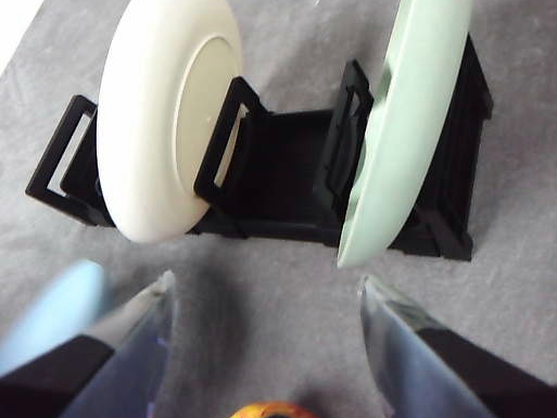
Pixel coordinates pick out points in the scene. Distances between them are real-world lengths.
d(the spot at pixel (493, 182), the spot at pixel (199, 182)) - 20.0 cm
the spot at pixel (493, 182) distance to camera - 32.2 cm
range to the spot at pixel (52, 381) - 7.8 cm
camera-to-spot at pixel (87, 173) distance - 48.3 cm
the spot at pixel (405, 324) observed depth - 10.3 cm
estimated depth of the spot at pixel (378, 337) - 11.7 cm
range to the spot at pixel (257, 161) - 42.8 cm
viewer distance to the spot at pixel (199, 182) - 35.3 cm
